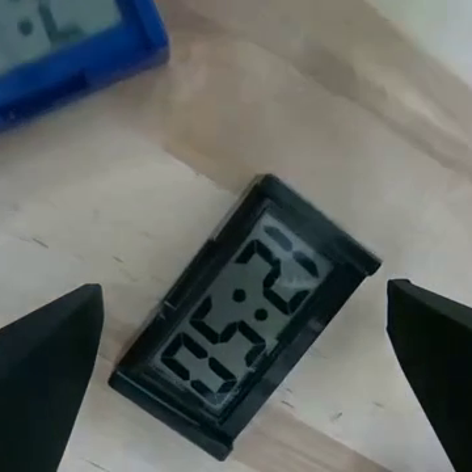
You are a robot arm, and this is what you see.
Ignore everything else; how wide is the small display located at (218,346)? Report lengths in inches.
0.8 inches, roughly.
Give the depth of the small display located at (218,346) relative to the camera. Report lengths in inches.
4.1 inches.
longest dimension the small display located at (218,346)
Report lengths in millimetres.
It comes to about 46 millimetres.
